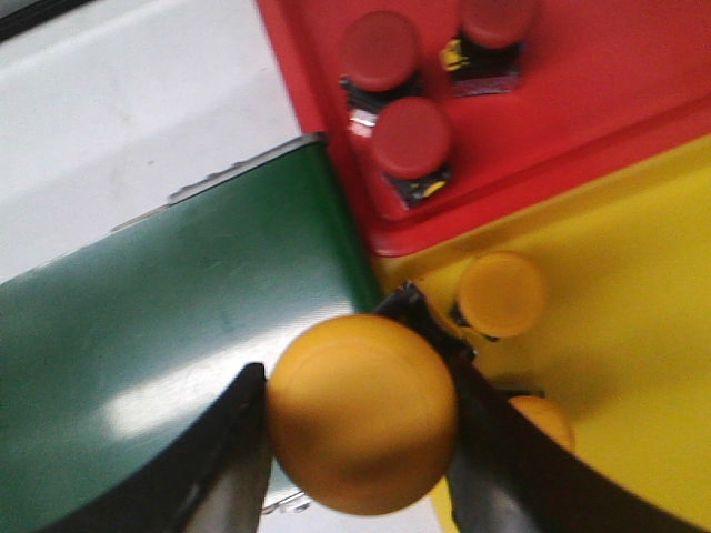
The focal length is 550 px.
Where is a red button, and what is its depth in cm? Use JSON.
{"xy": [381, 44], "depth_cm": 25.6}
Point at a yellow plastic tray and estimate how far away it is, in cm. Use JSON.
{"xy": [618, 350], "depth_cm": 30.6}
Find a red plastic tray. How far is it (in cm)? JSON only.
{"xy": [613, 93], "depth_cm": 31.8}
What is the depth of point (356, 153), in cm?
32.8
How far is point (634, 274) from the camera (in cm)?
30.9
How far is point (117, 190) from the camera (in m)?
0.35
